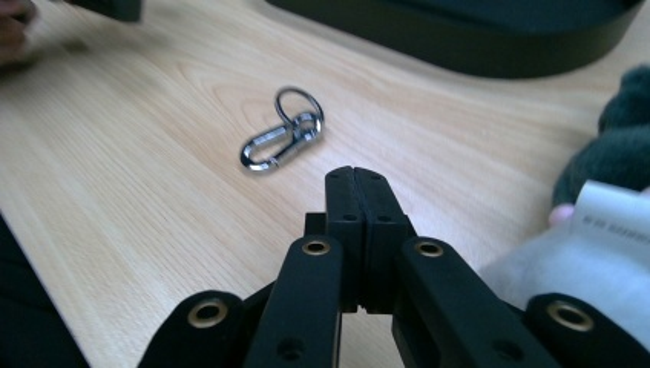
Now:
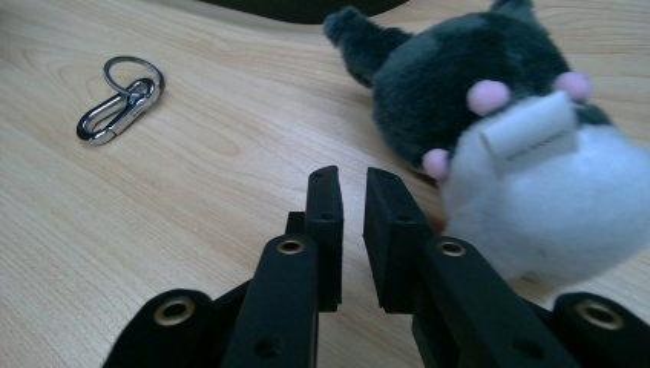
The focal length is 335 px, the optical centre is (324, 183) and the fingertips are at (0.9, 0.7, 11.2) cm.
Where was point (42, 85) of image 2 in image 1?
[198, 101]
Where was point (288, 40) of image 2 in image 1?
[454, 92]
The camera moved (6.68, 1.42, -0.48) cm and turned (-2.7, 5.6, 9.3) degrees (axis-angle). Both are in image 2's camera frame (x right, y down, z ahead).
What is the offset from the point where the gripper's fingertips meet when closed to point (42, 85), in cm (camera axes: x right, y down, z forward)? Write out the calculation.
Same point in image 1: (198, 101)
Lens distortion: small
With the camera's turn undone = (198, 101) rotated by (2.7, -5.6, -9.3) degrees = (144, 106)
Parallax in x = 144 - 42 = 102 px
Pixels from centre = 144 - 324 = -180 px
Depth = (focal length × move right - pixels from centre × move ahead) / parallax = (335 × 6.68 - (-180) × (-0.48)) / 102 = (2237.8 - 86.4) / 102 = 2151.4 / 102 = 21.1 cm
Right of the camera ≈ -18.0 cm
Down from the camera ≈ -6.3 cm
From the fingertips = (right, down, depth) - fingertips = (-18.0, -6.3, 21.1) - (0.9, 0.7, 11.2) = (-18.9, -7.0, 9.9) cm
Between the fingers? no
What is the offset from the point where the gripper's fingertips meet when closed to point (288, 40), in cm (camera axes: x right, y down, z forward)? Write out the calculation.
Same point in image 1: (454, 92)
Lens distortion: small
With the camera's turn undone = (454, 92) rotated by (2.7, -5.6, -9.3) degrees = (402, 61)
Parallax in x = 402 - 288 = 114 px
Pixels from centre = 402 - 324 = 78 px
Depth = (focal length × move right - pixels from centre × move ahead) / parallax = (335 × 6.68 - 78 × (-0.48)) / 114 = (2237.8 - (-37.44)) / 114 = 2275.24 / 114 = 20.0 cm
Right of the camera = (x - centre x) × depth / focal length = (288 - 324) × 20.0 / 335 = -2.1 cm
Down from the camera = (y - centre y) × depth / focal length = (40 - 183) × 20.0 / 335 = -8.5 cm
From the fingertips = (right, down, depth) - fingertips = (-2.1, -8.5, 20.0) - (0.9, 0.7, 11.2) = (-3.0, -9.2, 8.8) cm
Between the fingers? no
